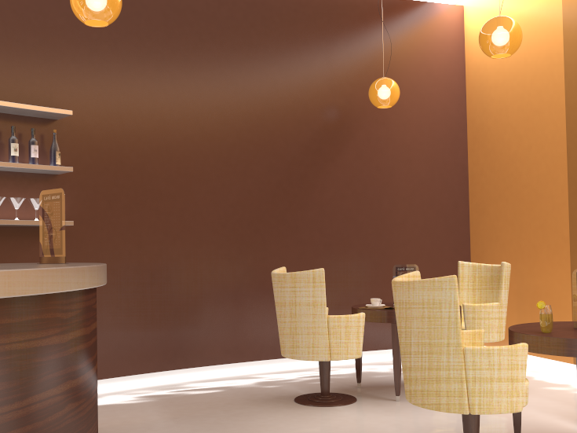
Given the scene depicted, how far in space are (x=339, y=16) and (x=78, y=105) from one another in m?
2.92

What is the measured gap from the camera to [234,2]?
6.69 meters

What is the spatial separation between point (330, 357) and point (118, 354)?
6.40 ft

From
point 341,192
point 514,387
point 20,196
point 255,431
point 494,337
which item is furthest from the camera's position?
point 341,192

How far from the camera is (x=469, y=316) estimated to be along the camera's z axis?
5.78m

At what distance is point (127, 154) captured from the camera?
6016mm

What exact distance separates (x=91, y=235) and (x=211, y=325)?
1406mm

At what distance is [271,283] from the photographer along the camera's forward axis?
6717 mm

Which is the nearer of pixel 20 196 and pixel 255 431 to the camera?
pixel 255 431

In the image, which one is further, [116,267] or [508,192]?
[508,192]

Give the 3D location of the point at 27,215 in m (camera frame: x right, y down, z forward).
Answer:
(-2.04, -0.01, 5.41)

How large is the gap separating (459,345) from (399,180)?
4.18 meters

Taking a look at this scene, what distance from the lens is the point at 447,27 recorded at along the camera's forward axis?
7.67 m

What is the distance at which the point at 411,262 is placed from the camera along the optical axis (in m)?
7.37

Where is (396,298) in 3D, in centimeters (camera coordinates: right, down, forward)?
(56, 42, 361)

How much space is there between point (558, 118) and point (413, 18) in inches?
80.1

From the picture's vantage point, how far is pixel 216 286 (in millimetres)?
6437

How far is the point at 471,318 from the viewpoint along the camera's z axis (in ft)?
19.0

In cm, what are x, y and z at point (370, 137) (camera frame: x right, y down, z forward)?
(86, -82, 727)

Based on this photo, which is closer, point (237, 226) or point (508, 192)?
point (237, 226)

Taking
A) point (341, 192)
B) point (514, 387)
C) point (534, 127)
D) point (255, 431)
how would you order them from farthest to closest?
point (341, 192), point (534, 127), point (255, 431), point (514, 387)

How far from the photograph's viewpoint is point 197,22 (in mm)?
6475

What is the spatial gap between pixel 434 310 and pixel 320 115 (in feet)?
13.1
